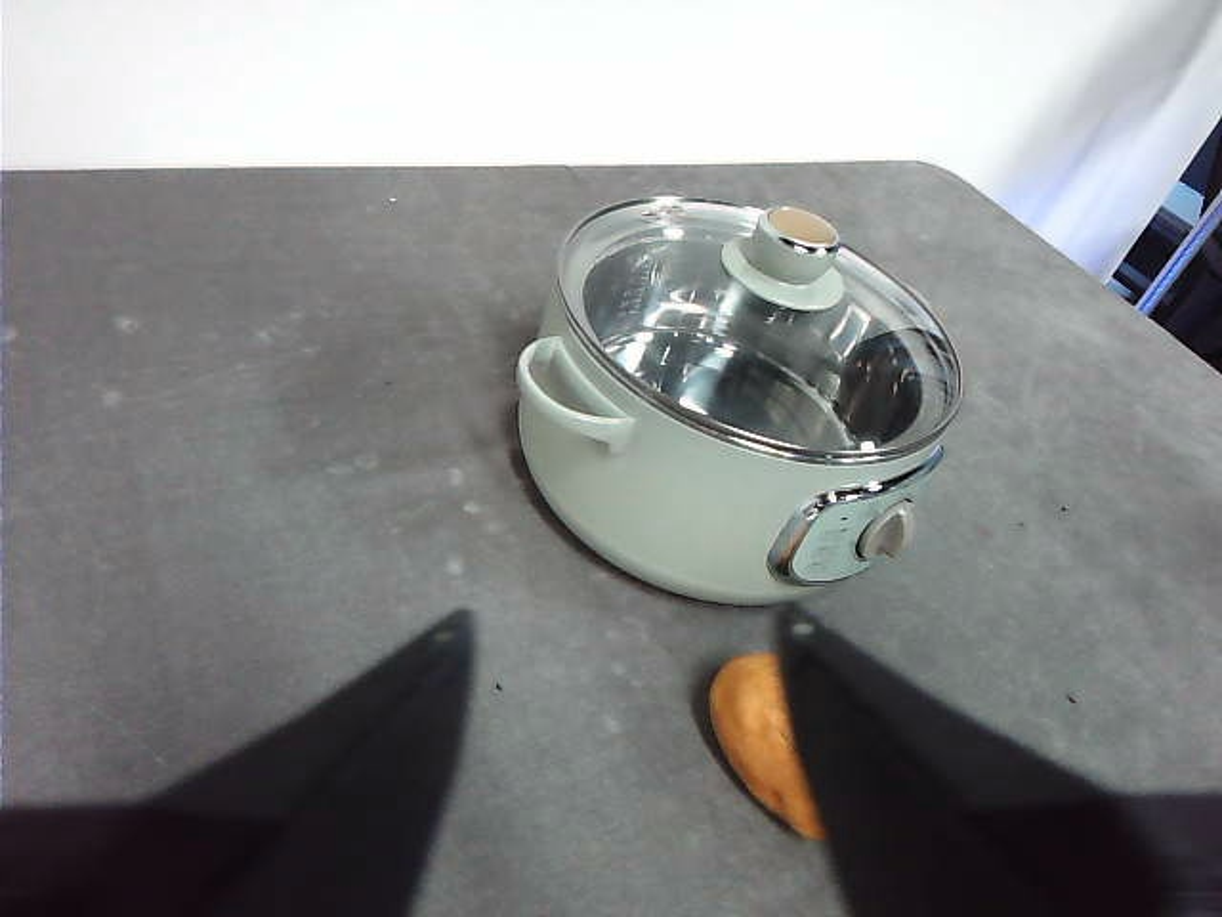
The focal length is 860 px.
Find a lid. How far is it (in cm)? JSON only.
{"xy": [749, 323], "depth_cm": 50.0}
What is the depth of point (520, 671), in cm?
44.9
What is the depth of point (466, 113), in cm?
78.9
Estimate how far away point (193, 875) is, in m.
0.062
